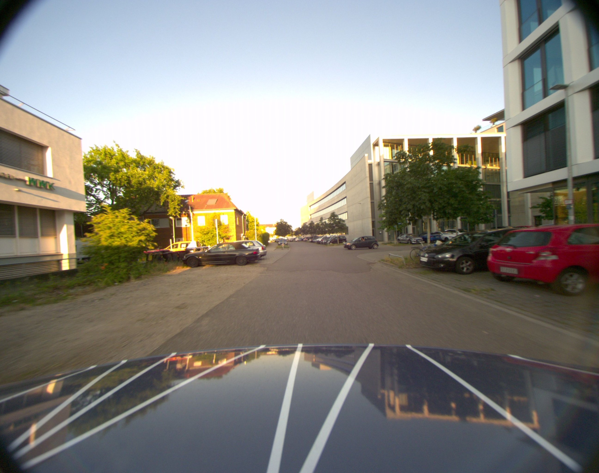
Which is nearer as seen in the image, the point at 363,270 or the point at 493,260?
the point at 493,260

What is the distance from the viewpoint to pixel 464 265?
23.3ft

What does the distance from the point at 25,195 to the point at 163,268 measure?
745cm

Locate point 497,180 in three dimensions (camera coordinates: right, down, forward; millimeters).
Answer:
(46269, -13638, 49333)

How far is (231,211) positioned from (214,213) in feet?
7.43

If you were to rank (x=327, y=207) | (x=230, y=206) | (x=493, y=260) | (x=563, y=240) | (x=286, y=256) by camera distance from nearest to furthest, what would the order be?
(x=563, y=240) → (x=493, y=260) → (x=286, y=256) → (x=230, y=206) → (x=327, y=207)

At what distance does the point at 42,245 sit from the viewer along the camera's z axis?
12.0 m

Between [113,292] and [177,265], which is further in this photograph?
[177,265]

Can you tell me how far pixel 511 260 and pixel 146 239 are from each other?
43.0 ft

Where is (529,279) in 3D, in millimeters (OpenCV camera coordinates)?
(5188, 931, 4778)

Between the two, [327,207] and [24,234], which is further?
[327,207]

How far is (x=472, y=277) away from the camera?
283 inches

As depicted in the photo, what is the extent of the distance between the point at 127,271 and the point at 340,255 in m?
14.8

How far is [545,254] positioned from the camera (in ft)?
15.2

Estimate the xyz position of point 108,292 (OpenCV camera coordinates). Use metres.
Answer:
(-6.87, 1.92, 7.52)

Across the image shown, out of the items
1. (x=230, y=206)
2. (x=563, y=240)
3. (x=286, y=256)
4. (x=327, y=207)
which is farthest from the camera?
(x=327, y=207)

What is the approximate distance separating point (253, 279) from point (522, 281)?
827cm

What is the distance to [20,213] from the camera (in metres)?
10.9

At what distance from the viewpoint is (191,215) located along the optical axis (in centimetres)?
2928

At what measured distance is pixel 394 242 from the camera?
3356 cm

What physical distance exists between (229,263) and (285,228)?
2309 centimetres

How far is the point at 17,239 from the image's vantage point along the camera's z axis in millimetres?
10716

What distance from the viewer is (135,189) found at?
22.4 metres
